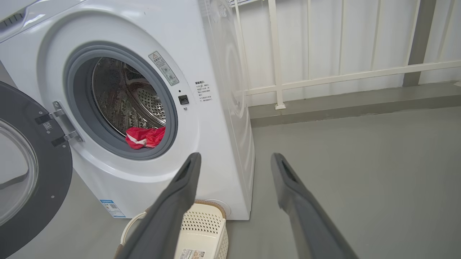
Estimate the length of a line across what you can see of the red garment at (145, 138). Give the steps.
Actual span ≈ 6.5 cm
Edge pixels: (145, 128), (145, 146)
Apparent span = 146 - 128 = 18 px
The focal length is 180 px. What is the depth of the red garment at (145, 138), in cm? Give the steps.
Depth = focal length × actual span / apparent span = 180 × 6.5 / 18 = 65.0 cm
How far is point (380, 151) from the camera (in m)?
0.771
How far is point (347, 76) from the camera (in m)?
1.086
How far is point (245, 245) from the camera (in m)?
0.541
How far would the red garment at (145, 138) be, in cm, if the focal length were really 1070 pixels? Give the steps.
Depth = focal length × actual span / apparent span = 1070 × 6.5 / 18 = 386.4 cm
